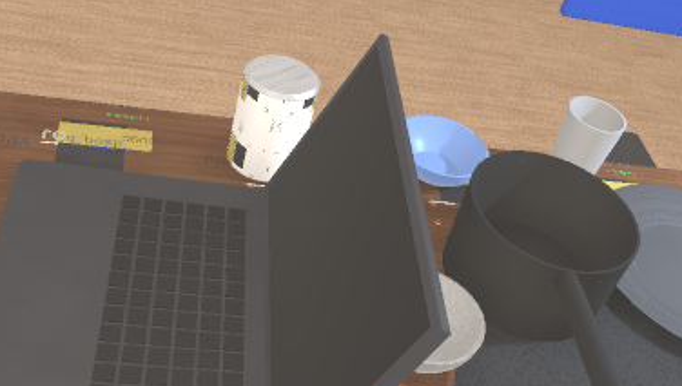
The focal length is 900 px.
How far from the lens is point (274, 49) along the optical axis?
2.864 m

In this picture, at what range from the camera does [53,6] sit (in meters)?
2.752

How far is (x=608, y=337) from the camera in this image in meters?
0.857

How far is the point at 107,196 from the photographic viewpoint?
83.0 centimetres

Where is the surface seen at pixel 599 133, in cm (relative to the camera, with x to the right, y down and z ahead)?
(27.4, -6.3, 93.4)

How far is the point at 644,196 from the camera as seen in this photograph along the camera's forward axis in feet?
3.380

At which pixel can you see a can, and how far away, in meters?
(271,115), 0.855 meters

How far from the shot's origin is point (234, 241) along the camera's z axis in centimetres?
82.2

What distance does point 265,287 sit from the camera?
788 mm

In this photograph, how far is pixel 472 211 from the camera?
0.813 meters

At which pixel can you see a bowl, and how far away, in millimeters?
(445,149), 1016 millimeters

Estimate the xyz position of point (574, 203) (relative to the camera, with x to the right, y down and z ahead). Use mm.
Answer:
(241, 11, 915)
